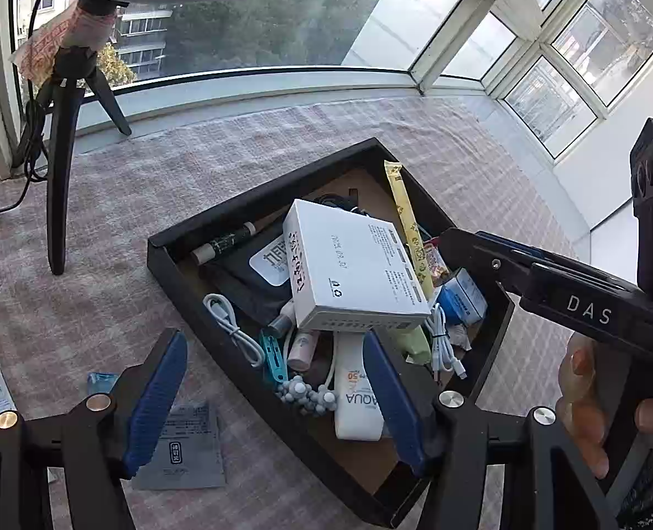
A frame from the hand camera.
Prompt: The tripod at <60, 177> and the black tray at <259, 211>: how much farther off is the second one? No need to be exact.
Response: 145 millimeters

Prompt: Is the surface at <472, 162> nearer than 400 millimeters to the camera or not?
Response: no

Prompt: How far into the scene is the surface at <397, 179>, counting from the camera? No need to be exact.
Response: 426 millimeters

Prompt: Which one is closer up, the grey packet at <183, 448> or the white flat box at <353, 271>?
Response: the grey packet

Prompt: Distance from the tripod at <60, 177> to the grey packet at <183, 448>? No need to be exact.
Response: 232 millimeters

